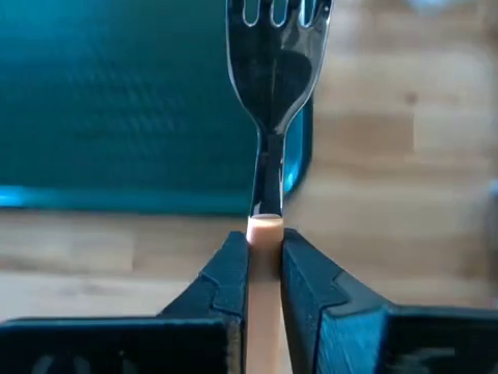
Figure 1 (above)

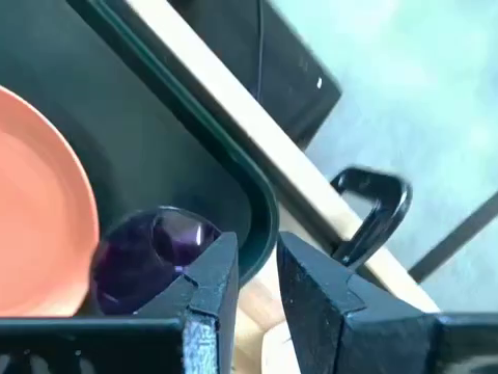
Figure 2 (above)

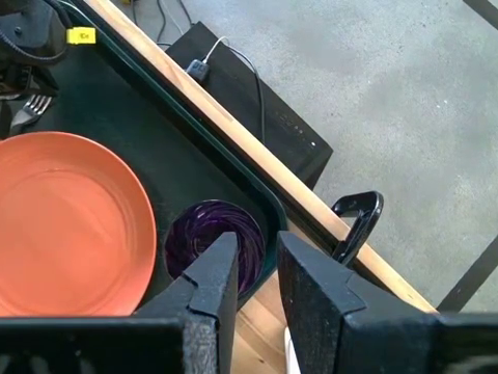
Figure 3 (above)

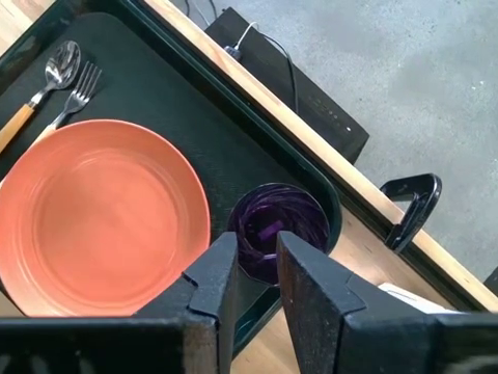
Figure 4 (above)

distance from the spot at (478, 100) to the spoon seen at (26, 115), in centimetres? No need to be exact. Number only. 151
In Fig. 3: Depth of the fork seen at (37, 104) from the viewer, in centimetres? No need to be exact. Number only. 40
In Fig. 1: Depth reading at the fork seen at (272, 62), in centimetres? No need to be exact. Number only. 10
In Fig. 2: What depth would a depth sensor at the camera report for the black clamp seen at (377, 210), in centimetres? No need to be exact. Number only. 30
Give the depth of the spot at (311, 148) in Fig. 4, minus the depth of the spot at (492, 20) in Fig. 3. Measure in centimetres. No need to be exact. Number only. -105
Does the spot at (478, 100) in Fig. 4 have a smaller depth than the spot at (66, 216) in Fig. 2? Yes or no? No.
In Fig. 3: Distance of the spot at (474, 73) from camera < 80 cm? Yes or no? No.
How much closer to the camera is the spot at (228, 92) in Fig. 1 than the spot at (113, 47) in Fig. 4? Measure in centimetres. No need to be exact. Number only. 9
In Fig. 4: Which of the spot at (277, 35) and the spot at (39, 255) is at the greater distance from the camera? spot at (277, 35)
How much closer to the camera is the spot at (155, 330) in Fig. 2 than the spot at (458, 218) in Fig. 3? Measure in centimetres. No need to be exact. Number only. 130
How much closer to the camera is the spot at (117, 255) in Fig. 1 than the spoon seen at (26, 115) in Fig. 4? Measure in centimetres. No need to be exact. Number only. 9
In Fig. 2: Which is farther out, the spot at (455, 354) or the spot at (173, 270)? spot at (173, 270)
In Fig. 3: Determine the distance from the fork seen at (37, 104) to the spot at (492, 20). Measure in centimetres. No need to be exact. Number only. 176
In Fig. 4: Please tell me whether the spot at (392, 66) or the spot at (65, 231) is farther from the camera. spot at (392, 66)
